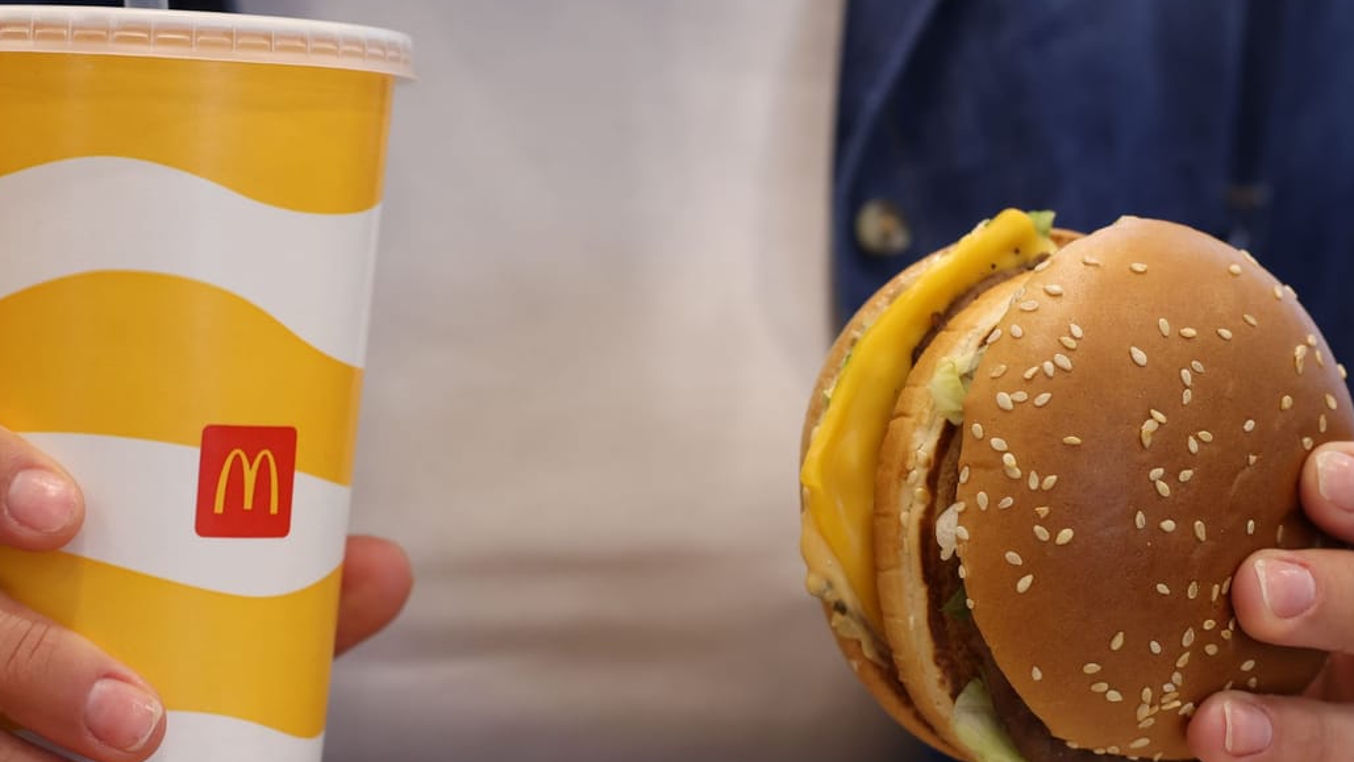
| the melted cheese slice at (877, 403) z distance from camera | 50.9 centimeters |
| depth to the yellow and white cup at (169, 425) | 45.3 centimeters |
